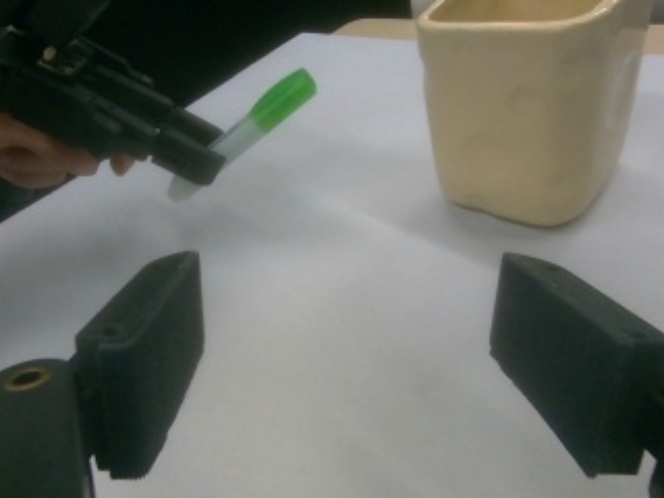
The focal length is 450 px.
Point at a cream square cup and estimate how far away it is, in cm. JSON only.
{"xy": [532, 61], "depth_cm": 18.2}
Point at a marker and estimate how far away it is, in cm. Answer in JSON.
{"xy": [293, 90], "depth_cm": 25.3}
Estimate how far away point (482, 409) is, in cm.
18.9
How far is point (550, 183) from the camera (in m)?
0.218
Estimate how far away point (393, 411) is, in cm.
19.9
